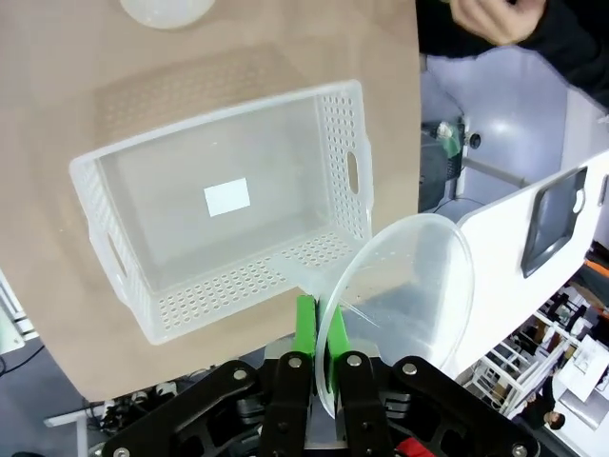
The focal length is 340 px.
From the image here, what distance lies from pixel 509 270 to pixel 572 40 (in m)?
0.725

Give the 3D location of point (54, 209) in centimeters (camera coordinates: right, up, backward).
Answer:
(-27.1, 2.6, -29.9)

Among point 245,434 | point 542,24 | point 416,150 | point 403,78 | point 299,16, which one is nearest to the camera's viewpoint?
point 245,434

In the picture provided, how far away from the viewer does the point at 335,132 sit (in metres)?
0.390

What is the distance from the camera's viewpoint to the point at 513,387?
2332 millimetres

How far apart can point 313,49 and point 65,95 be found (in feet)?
0.920

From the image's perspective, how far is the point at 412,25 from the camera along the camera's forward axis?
407 millimetres

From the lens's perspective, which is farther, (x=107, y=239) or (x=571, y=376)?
(x=571, y=376)

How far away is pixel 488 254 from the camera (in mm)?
742

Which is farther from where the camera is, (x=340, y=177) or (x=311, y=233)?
(x=311, y=233)

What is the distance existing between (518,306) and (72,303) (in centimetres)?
119.3

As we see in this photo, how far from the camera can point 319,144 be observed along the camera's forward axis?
42.2cm

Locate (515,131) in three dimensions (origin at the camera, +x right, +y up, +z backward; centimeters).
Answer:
(149.4, 73.2, -206.9)

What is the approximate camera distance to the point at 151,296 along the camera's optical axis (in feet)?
1.280

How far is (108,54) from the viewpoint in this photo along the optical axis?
0.267m

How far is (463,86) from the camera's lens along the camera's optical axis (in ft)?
5.518

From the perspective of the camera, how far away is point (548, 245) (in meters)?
0.927

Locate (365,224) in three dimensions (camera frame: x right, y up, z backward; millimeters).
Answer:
(72, 12, -412)

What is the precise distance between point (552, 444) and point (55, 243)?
16.291 ft

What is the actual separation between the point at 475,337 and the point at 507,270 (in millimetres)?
220

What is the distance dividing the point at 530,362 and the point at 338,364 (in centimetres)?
342.3

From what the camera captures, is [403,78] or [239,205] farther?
[403,78]

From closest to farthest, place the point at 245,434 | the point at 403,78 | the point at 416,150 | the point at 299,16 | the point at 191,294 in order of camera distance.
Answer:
the point at 245,434, the point at 299,16, the point at 191,294, the point at 403,78, the point at 416,150
